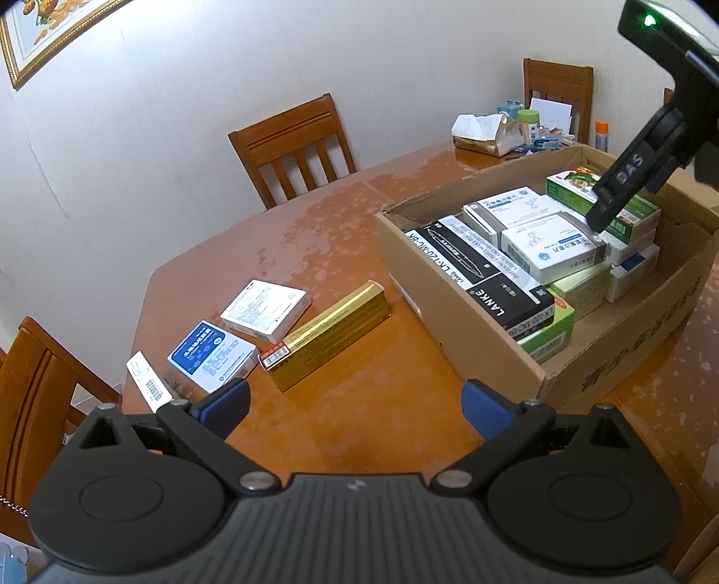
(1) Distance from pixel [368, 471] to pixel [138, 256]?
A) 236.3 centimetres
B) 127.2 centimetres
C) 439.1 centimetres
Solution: B
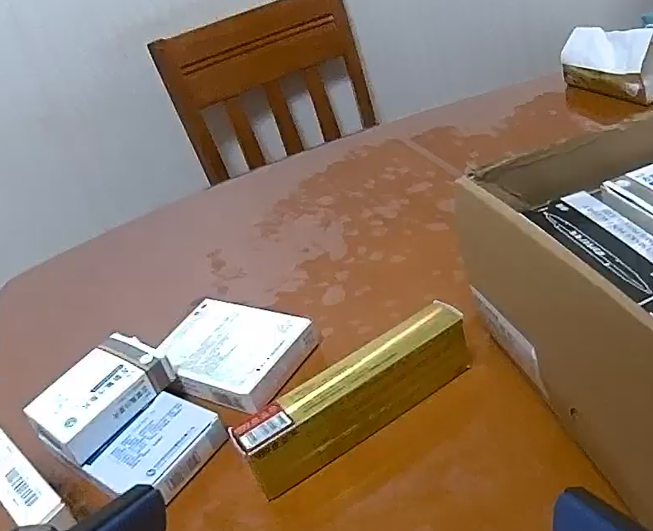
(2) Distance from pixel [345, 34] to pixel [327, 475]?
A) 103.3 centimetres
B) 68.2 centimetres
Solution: A
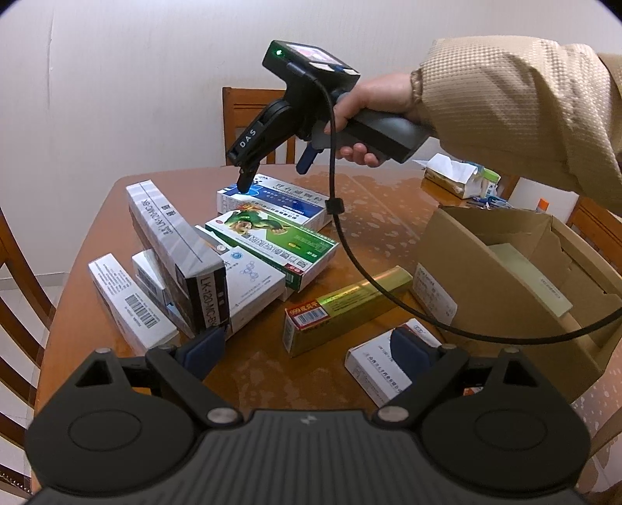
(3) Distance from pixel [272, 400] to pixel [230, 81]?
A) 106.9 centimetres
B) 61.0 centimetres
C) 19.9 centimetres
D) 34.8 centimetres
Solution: A
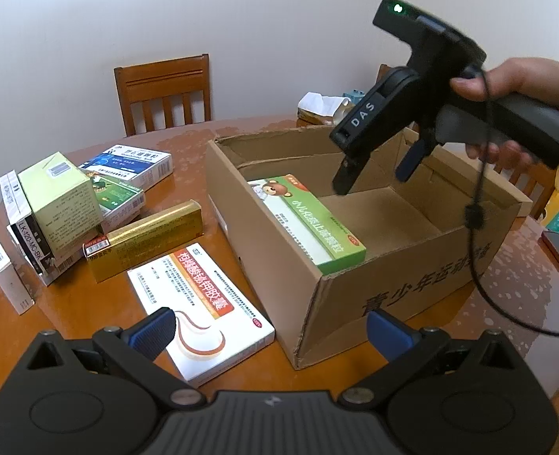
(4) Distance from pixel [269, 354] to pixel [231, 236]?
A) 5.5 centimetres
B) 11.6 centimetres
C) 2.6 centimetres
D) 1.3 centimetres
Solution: B
